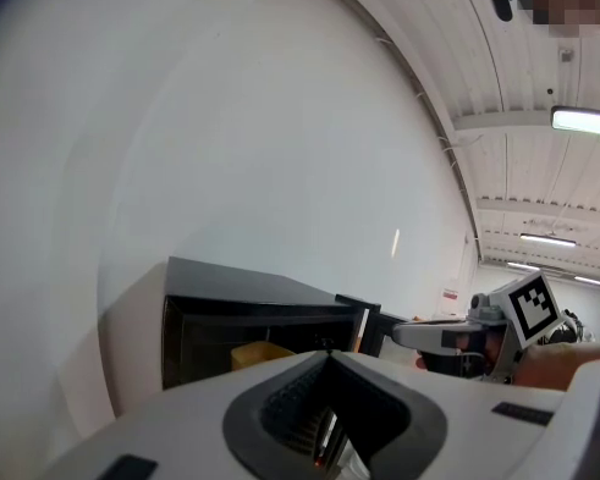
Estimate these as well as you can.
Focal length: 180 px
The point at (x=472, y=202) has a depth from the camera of 221 cm.
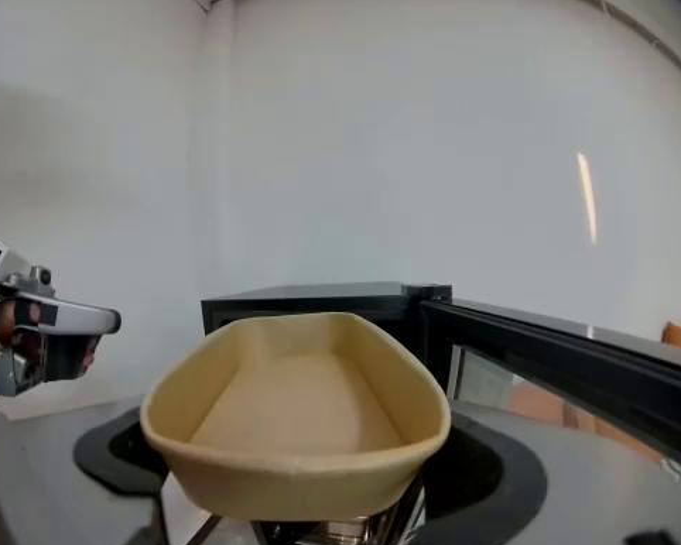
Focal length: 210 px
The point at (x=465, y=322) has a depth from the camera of 19 cm.
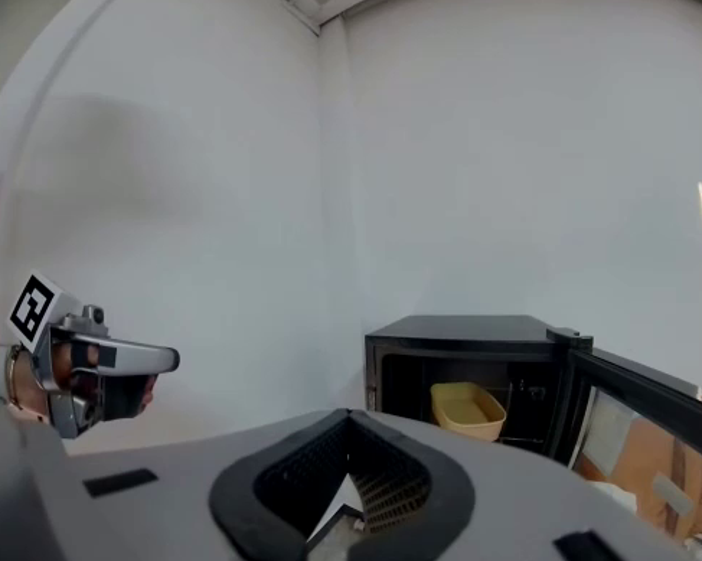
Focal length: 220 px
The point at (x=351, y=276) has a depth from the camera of 80 cm.
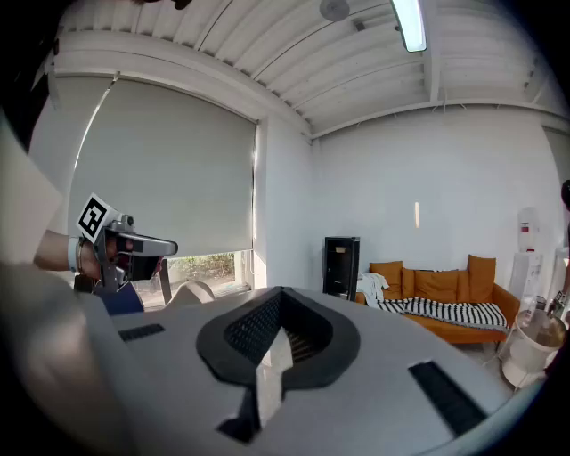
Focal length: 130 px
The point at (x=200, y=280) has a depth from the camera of 127 cm.
